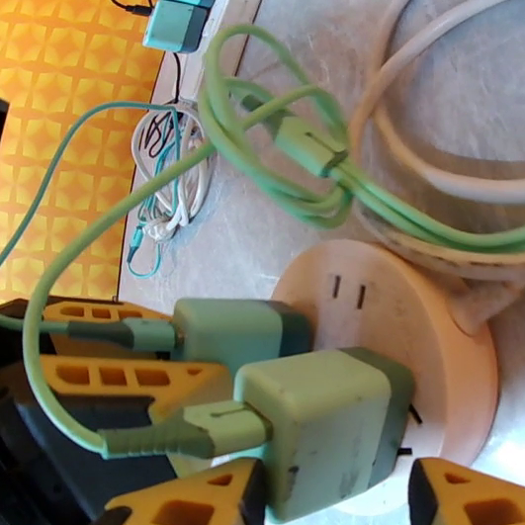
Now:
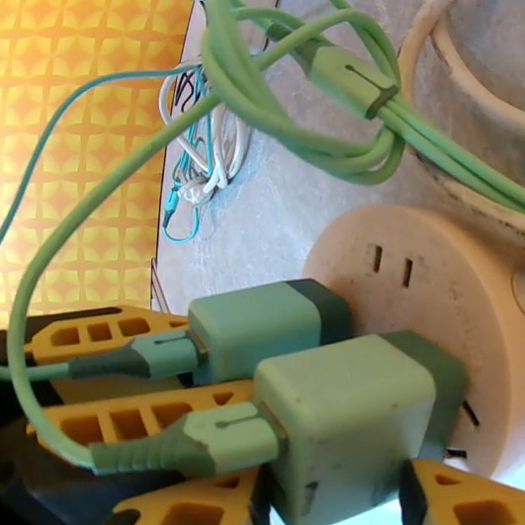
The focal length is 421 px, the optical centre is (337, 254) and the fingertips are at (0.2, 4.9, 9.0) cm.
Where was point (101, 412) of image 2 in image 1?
[91, 366]
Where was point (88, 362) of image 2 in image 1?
[85, 325]
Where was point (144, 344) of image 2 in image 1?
[134, 322]
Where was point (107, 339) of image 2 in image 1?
[106, 318]
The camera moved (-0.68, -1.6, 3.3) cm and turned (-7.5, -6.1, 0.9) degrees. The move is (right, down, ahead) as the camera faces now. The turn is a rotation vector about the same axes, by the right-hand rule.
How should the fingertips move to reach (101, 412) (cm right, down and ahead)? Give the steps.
Same point in image 1: (91, 366)
Lens distortion: small
With the camera's turn undone = (91, 366) rotated by (7.5, 6.1, -0.9) degrees = (154, 308)
Parallax in y = 308 − 412 = -104 px
Pixels from centre = 308 − 254 = 54 px
Depth = (focal length × move down − pixels from centre × move ahead) / parallax = (421 × (-1.6) − 54 × 3.3) / (-104) = (-673.6 − 178.2) / (-104) = -851.8 / (-104) = 8.2 cm
Right of the camera ≈ -5.7 cm
Down from the camera ≈ 3.8 cm
Offset = (right, down, depth) − fingertips = (-5.7, 3.8, 8.2) − (0.2, 4.9, 9.0) = (-5.9, -1.1, -0.8) cm
Between the fingers? no
